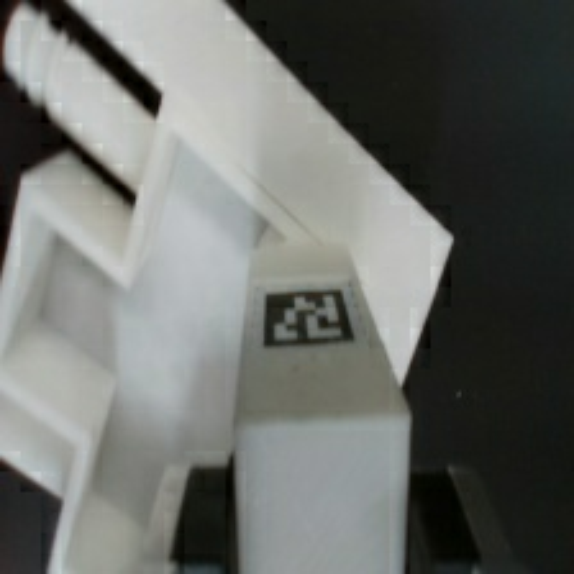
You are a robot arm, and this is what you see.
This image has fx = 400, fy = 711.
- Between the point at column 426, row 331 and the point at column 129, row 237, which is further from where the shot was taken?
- The point at column 426, row 331 is deeper.
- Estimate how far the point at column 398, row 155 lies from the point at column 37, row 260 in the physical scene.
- About 0.129 m.
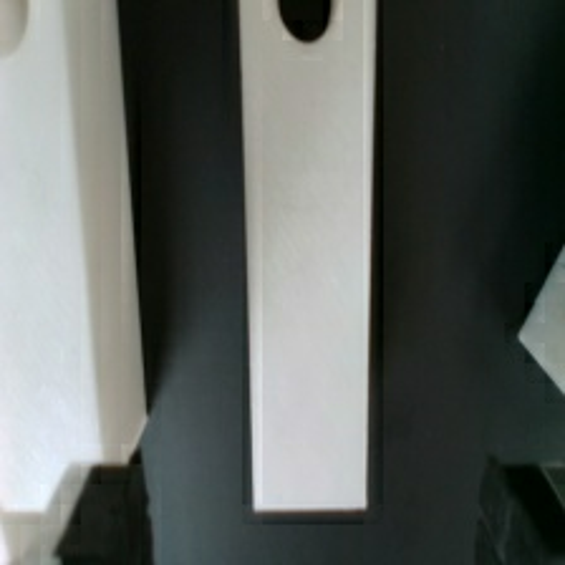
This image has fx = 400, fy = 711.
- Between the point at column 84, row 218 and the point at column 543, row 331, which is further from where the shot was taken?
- The point at column 543, row 331 is deeper.
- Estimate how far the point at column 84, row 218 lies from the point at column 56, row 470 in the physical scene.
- About 0.039 m.
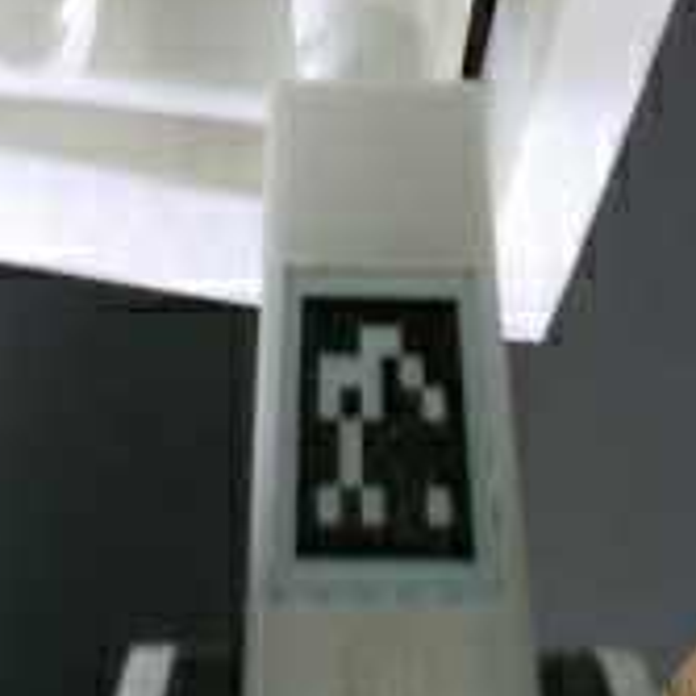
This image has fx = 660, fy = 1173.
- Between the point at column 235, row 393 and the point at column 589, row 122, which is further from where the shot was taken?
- The point at column 235, row 393 is deeper.
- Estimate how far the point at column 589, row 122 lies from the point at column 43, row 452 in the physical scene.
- About 0.197 m.
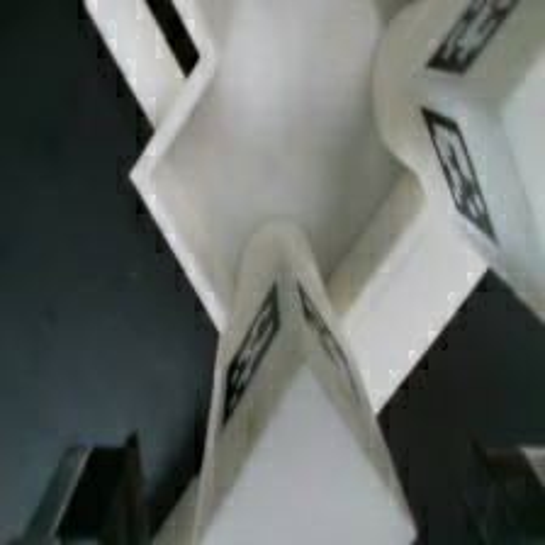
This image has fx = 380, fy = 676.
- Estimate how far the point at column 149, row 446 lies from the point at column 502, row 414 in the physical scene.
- About 0.158 m.
